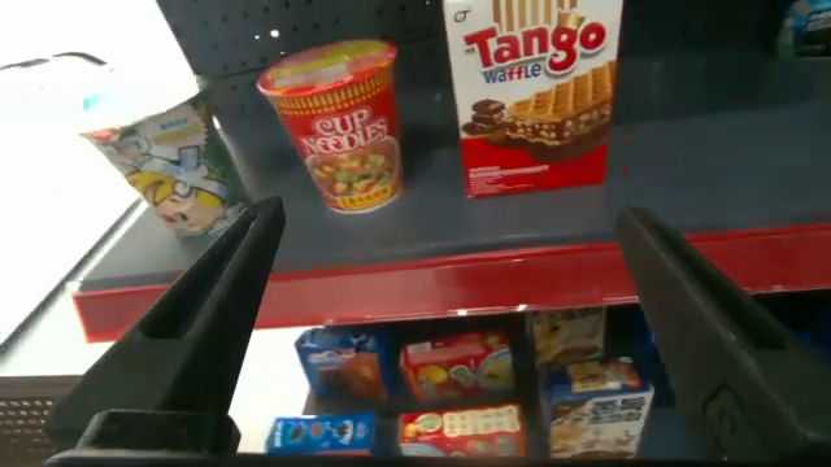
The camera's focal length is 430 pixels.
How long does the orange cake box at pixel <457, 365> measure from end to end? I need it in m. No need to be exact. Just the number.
0.15
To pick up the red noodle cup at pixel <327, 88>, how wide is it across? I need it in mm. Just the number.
74
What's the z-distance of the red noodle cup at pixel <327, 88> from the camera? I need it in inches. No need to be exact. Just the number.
10
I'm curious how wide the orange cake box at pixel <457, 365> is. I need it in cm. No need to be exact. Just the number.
9
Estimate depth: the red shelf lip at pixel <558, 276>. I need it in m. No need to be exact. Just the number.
0.27
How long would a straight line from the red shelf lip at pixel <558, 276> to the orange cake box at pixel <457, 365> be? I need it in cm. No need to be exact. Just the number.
36
